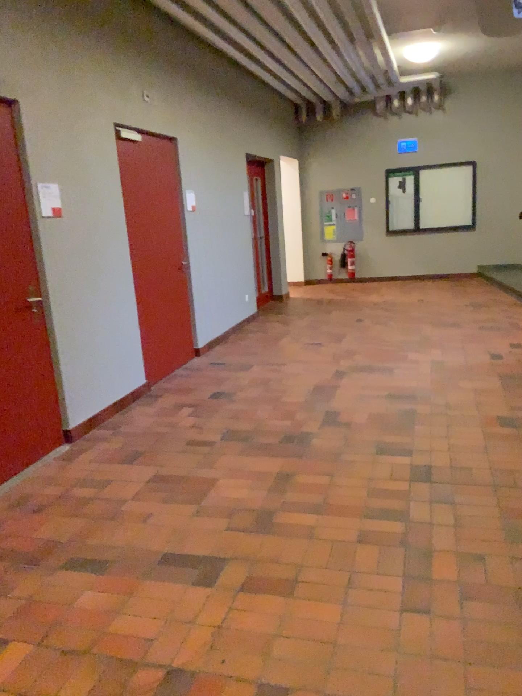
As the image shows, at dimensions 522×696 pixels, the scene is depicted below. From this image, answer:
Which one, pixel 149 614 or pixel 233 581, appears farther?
pixel 233 581

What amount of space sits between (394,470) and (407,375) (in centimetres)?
176

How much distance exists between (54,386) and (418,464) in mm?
2309

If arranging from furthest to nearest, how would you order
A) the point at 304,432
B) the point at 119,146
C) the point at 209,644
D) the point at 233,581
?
the point at 119,146 > the point at 304,432 > the point at 233,581 > the point at 209,644

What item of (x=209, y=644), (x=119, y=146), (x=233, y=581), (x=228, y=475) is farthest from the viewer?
(x=119, y=146)

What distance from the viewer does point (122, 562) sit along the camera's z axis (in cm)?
244

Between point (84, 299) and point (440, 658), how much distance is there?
10.6ft

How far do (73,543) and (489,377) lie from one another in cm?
333

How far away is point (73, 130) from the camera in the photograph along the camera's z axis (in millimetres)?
4012

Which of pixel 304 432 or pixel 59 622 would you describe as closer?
pixel 59 622

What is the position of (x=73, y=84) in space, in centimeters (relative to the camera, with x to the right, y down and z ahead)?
(-130, -178, 401)

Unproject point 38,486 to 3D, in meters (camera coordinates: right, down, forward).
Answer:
(-1.23, 0.81, 3.21)

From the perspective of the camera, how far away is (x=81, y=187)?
13.5ft

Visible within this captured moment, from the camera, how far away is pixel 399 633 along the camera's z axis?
1.93 m

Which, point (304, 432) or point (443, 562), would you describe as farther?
point (304, 432)

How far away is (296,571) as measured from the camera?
7.57 feet

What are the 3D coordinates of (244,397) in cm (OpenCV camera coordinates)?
(-12, 44, 452)

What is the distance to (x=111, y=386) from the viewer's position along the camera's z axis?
4492 mm

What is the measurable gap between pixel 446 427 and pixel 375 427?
44 cm

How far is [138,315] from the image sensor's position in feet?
16.3

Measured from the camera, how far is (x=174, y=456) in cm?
352

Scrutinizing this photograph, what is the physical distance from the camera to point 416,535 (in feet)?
8.16

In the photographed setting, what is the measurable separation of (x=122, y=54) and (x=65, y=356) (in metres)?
2.54
